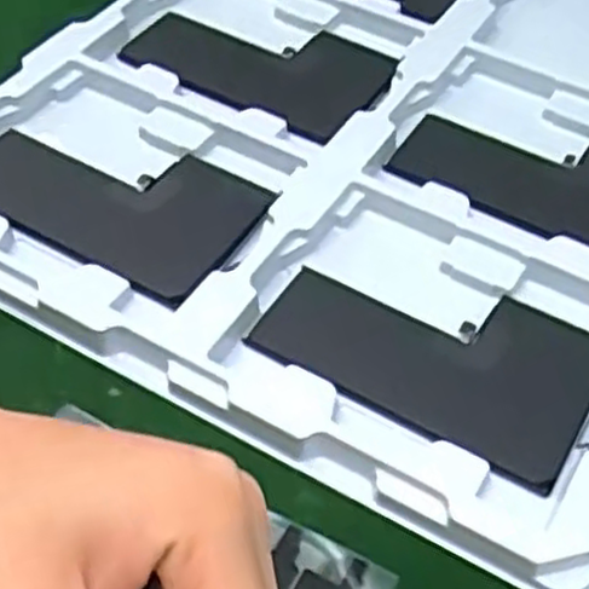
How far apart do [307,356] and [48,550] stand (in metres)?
0.14

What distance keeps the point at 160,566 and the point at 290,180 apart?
20.4cm

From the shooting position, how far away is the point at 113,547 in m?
0.17

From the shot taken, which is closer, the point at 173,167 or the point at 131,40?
the point at 173,167

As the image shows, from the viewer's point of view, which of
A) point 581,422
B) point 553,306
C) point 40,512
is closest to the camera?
point 40,512

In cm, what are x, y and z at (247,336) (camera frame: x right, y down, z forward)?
(-1.6, 1.4, 30.1)

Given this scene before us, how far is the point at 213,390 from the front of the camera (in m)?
0.28

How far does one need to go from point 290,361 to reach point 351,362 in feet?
0.07

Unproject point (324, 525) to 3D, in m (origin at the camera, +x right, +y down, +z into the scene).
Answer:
(0.009, 0.068, 0.265)

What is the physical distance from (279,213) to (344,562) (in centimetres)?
13.0

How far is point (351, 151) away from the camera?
352 millimetres

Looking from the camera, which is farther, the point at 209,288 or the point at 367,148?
the point at 367,148

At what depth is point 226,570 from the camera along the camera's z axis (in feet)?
0.56

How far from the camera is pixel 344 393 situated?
286 mm

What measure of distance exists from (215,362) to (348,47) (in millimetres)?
184

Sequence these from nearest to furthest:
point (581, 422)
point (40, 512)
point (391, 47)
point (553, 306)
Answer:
point (40, 512), point (581, 422), point (553, 306), point (391, 47)

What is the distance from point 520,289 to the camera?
12.46 inches

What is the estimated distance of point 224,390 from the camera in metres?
0.28

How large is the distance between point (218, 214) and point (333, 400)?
3.60 inches

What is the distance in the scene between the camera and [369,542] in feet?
0.86

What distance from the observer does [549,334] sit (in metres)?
0.31

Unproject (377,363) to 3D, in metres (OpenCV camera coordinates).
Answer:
(0.027, 0.022, 0.294)

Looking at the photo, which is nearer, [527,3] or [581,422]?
[581,422]
